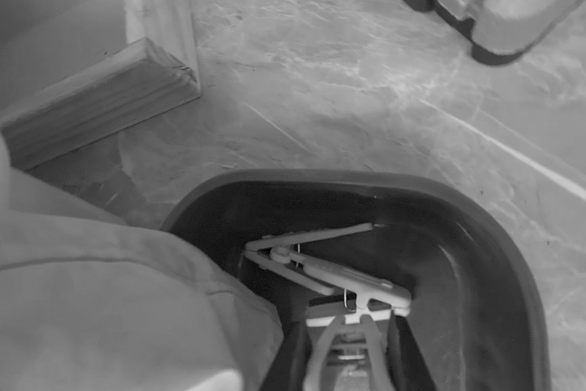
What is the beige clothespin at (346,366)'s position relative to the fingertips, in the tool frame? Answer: Left: 1 millimetre / down: 0 millimetres / back: 7 millimetres
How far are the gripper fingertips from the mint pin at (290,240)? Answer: 95 millimetres
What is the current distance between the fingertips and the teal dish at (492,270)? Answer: 74 millimetres
